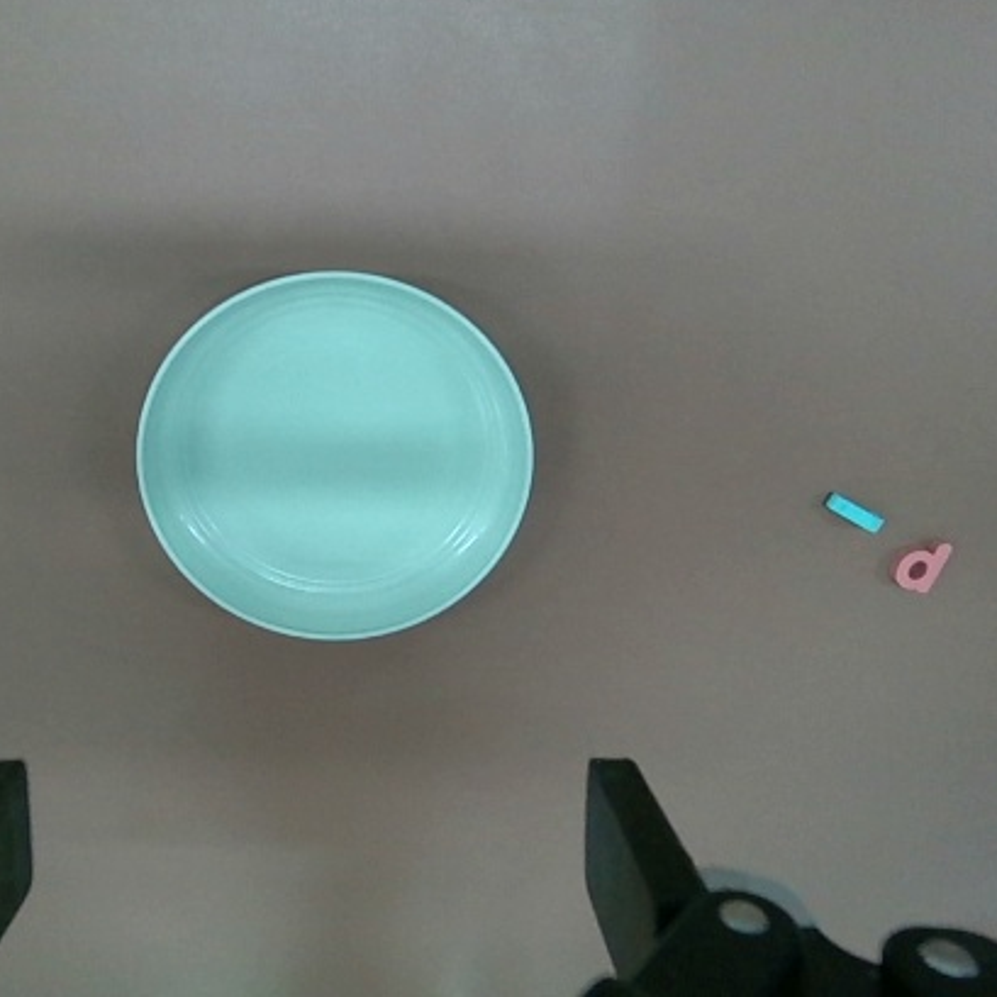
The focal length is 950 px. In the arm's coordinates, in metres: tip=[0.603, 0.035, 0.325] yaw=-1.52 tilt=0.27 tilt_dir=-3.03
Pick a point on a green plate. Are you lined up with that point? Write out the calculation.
Green plate: pixel (332, 457)
Where the gripper would land: (336, 317)
Error right in the image ≈ -0.004 m
Error up in the image ≈ -0.075 m
Image right, in the arm's axes = (cos(yaw), sin(yaw)) = (cos(-1.52), sin(-1.52)) = (0.051, -0.999)
Image up, in the arm's axes = (-sin(yaw), cos(yaw)) = (0.999, 0.051)
Move = error right · image right + error up · image up = -0.004 · (0.051, -0.999) + (-0.075) · (0.999, 0.051) = (-0.075, 0.000) m
Goal = tip + move = (0.603, 0.035) + (-0.075, 0.000) = (0.528, 0.035) m
Distance to move = √((-0.075)² + 0.000²) = 0.075 m
Lined up (within 0.02 m)? 0.075 ≥ 0.02, so no
